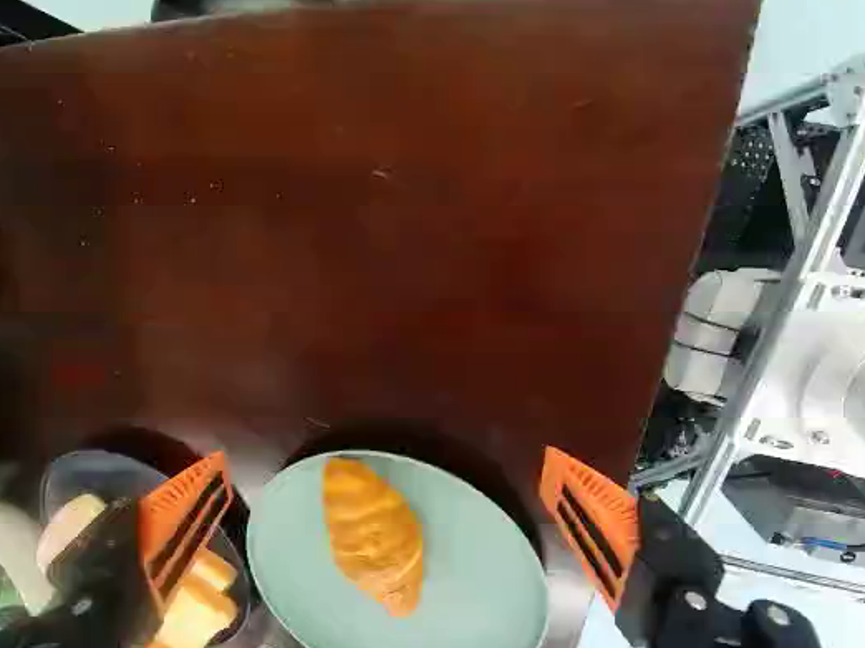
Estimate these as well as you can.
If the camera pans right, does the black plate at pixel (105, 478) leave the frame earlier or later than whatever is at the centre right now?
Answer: earlier
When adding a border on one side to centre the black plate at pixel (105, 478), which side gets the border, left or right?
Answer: left
